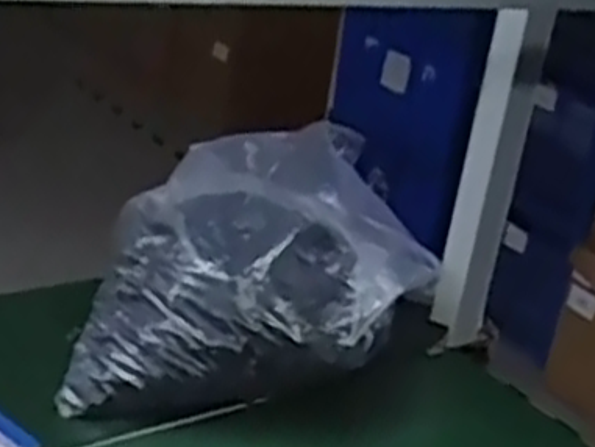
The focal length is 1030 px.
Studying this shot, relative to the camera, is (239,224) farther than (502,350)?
No

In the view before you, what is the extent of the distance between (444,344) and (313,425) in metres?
0.194

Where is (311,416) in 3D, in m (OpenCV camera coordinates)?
(0.014, 0.196, 1.050)

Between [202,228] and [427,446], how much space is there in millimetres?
353

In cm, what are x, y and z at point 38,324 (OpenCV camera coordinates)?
(-25.5, 9.9, 103.2)

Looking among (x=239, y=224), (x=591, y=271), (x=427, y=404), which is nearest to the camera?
(x=239, y=224)

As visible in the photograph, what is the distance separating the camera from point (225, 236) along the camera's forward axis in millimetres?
1006

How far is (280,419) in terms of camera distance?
3.376 feet

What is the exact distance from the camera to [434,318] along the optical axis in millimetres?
1162

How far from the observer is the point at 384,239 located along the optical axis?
41.95 inches

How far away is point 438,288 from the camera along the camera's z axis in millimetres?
1135

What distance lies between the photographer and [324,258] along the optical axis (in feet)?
3.337

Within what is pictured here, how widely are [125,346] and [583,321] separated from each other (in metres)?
1.511

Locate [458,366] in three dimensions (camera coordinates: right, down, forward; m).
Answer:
(0.184, 0.164, 1.168)

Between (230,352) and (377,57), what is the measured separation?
1.574m

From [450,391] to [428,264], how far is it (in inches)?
6.55

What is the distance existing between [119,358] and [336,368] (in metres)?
0.205

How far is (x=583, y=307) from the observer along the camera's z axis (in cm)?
222.4

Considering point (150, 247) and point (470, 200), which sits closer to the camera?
point (150, 247)

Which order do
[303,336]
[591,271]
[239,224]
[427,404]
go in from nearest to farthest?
[303,336], [239,224], [427,404], [591,271]

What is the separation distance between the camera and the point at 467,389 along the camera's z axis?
1.184 meters

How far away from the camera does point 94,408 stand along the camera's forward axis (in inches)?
37.20
